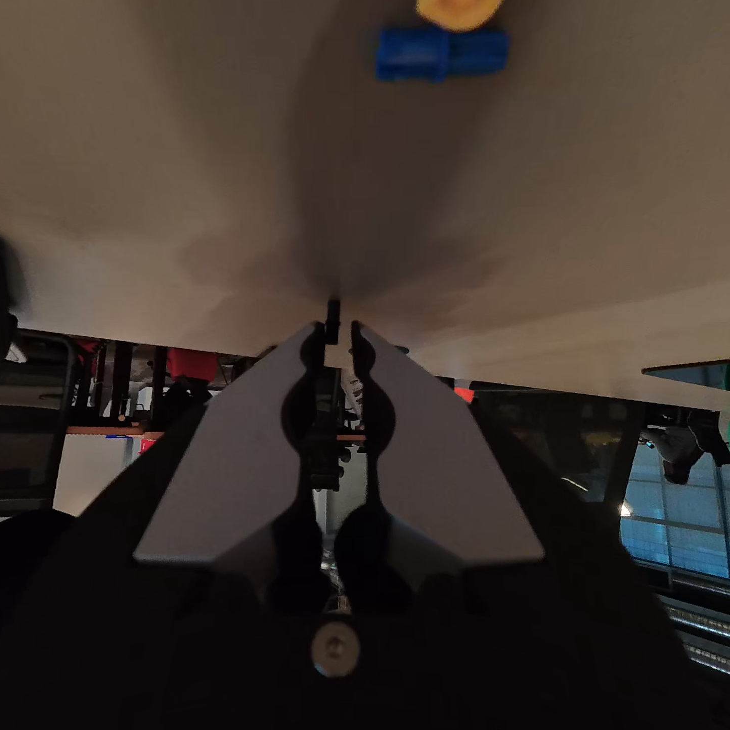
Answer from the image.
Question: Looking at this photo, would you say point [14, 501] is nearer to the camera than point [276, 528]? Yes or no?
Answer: No.

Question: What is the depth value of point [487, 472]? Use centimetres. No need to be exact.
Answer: 8

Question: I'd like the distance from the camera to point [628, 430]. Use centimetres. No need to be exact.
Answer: 96

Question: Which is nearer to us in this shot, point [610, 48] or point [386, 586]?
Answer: point [610, 48]

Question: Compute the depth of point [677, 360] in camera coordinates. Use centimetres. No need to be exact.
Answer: 27

